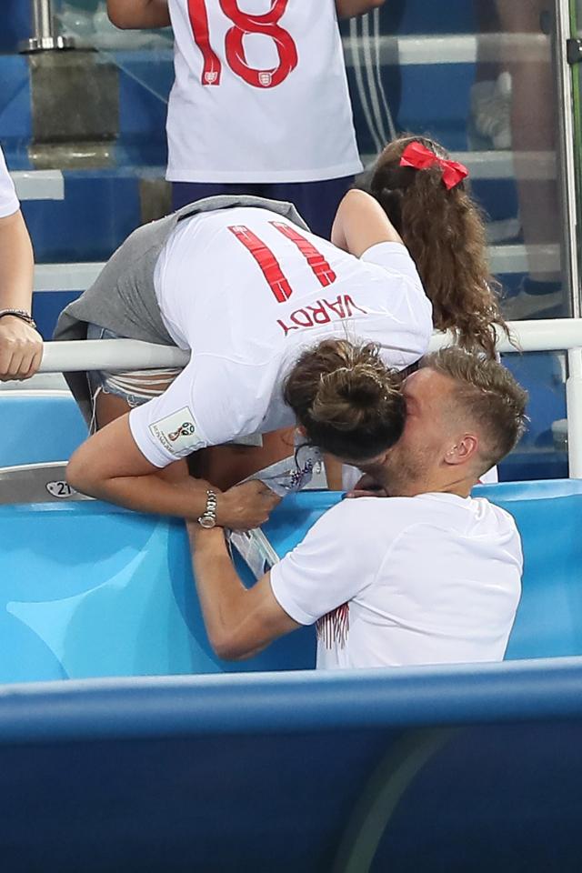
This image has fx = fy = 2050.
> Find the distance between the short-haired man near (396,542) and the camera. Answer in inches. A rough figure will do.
124in
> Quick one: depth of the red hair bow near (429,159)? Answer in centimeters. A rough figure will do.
386cm
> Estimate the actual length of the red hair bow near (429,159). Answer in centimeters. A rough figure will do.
13cm
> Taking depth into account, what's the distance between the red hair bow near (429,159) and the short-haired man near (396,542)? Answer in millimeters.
987mm
